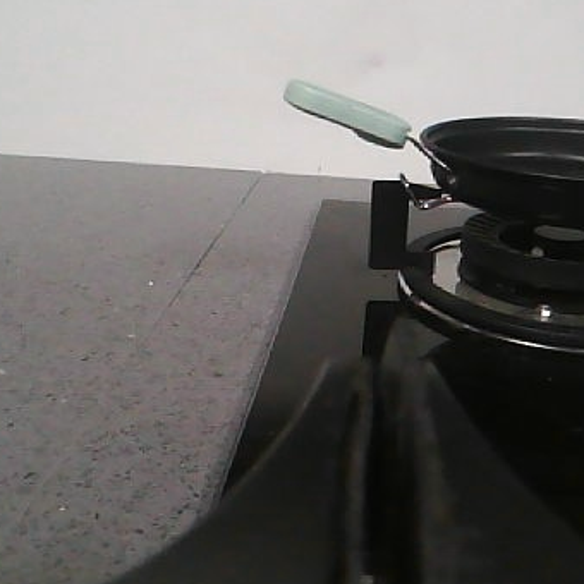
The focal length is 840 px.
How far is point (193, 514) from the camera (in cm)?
27.1
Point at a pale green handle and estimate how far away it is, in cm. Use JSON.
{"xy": [380, 127], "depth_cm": 41.5}
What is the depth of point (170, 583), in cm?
6.3
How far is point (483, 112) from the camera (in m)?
0.725
